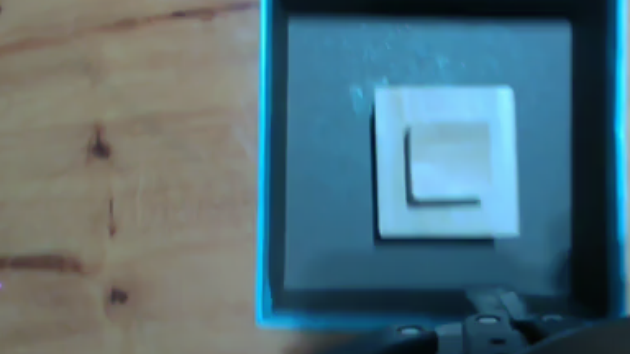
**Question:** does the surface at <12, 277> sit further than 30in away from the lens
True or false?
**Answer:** false

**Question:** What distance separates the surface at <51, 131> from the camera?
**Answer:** The surface at <51, 131> has a depth from the camera of 14.1in.

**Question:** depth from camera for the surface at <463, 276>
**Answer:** Measured from the camera, the surface at <463, 276> is 13.1in away.

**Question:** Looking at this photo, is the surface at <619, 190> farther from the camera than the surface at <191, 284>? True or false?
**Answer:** false

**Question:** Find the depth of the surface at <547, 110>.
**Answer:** The depth of the surface at <547, 110> is 13.0in.

